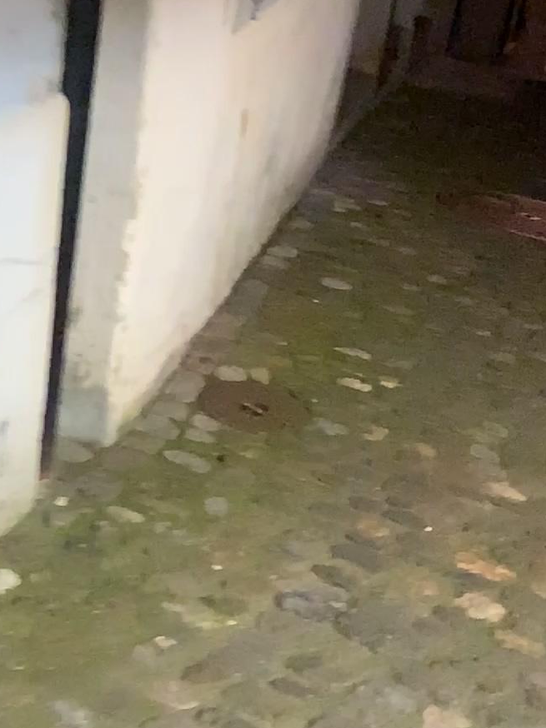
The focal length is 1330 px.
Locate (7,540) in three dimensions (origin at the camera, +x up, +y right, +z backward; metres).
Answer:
(-0.31, -0.47, -2.35)

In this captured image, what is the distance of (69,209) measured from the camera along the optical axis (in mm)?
2465

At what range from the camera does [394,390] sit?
3.35 meters

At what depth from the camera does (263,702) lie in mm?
2075

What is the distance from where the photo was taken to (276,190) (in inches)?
167

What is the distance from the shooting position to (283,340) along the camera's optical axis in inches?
138

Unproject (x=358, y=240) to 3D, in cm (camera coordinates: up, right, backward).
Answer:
(41, 28, -444)

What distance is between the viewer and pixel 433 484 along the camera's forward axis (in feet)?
9.56

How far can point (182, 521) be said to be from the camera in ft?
8.32

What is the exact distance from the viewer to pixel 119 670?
2.07 metres

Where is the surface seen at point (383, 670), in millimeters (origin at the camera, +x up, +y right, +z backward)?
(-506, 179, -2228)

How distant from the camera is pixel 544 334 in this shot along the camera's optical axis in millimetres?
3955
